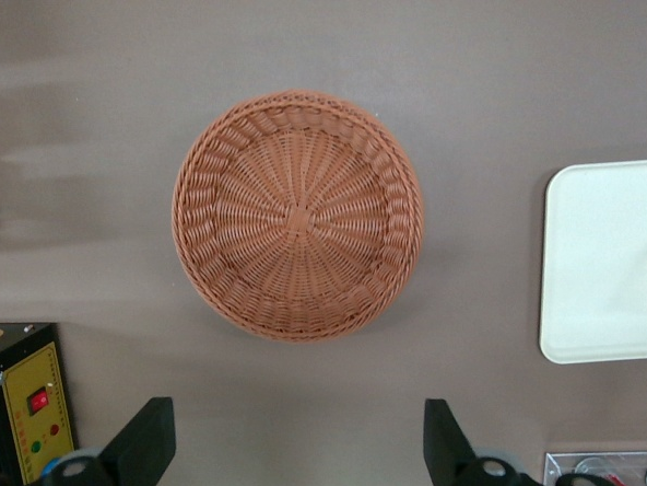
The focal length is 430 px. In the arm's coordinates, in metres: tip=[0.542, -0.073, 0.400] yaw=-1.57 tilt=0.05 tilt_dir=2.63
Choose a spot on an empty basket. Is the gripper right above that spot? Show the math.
Empty basket: pixel (298, 215)
Where the gripper would land: (329, 247)
Gap right in the image ≈ -0.038 m
Gap up in the image ≈ 0.041 m
Image right, in the arm's axes = (cos(yaw), sin(yaw)) = (cos(-1.57), sin(-1.57)) = (0.001, -1.000)
Image up, in the arm's axes = (-sin(yaw), cos(yaw)) = (1.000, 0.001)
Move = gap right · image right + gap up · image up = -0.038 · (0.001, -1.000) + 0.041 · (1.000, 0.001) = (0.041, 0.038) m
Goal = tip + move = (0.542, -0.073) + (0.041, 0.038) = (0.583, -0.035) m
Distance to move = √(0.041² + 0.038²) = 0.056 m
Lined up (within 0.02 m)? 0.056 ≥ 0.02, so no
